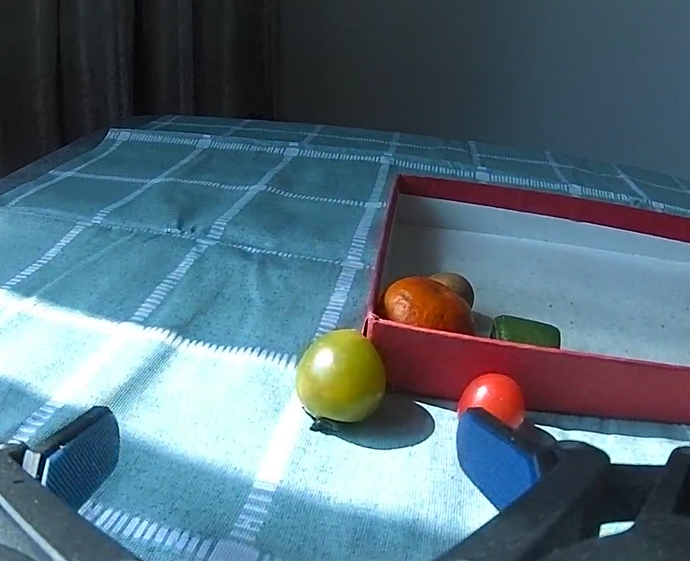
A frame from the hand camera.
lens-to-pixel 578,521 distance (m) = 0.08
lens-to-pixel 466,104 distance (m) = 1.18
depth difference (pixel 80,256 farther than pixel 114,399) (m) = 0.11
